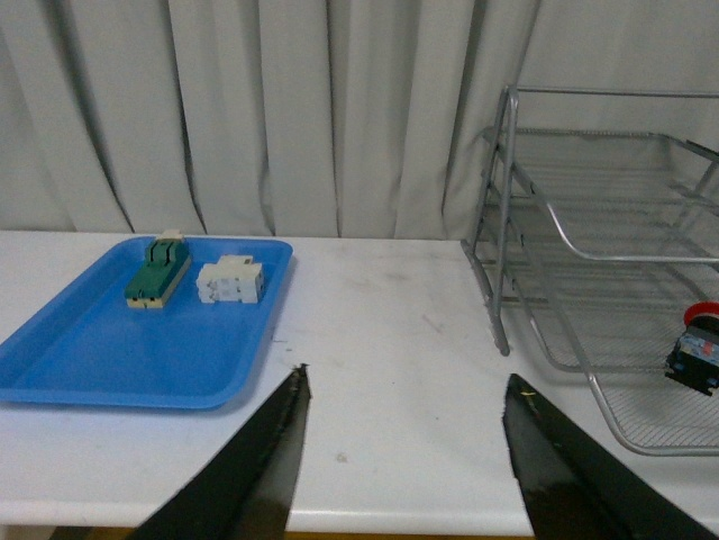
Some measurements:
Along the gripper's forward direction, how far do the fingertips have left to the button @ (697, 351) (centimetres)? 18.2 centimetres
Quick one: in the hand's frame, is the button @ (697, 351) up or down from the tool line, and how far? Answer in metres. down by 0.145 metres
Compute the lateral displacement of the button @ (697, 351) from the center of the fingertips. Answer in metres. right by 0.244 metres
